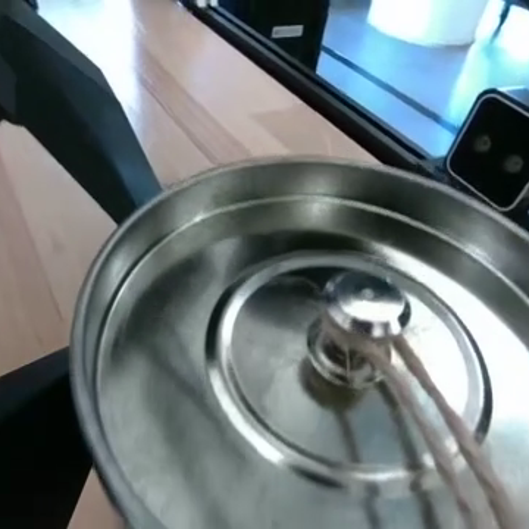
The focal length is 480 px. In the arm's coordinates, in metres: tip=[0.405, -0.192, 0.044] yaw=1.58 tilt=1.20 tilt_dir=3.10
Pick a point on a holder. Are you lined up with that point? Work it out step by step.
Holder: pixel (363, 338)
Going straight down, the gripper lands at: (293, 352)
Offset right in the image: about 0.006 m
Offset up in the image: about -0.020 m (measured in the arm's xy plane; from this camera angle, the point appears above the landing spot)
Image right, in the arm's axes = (cos(yaw), sin(yaw)) = (cos(1.58), sin(1.58)) = (-0.009, 1.000)
Image up, in the arm's axes = (-sin(yaw), cos(yaw)) = (-1.000, -0.009)
Move = offset right * image right + offset up * image up = 0.006 * (-0.009, 1.000) + (-0.020) * (-1.000, -0.009) = (0.020, 0.006) m
Goal = tip + move = (0.405, -0.192) + (0.020, 0.006) = (0.425, -0.186) m
Length of the move = sqrt(0.020^2 + 0.006^2) = 0.021 m
Lined up (within 0.02 m)? 0.021 >= 0.02, so no
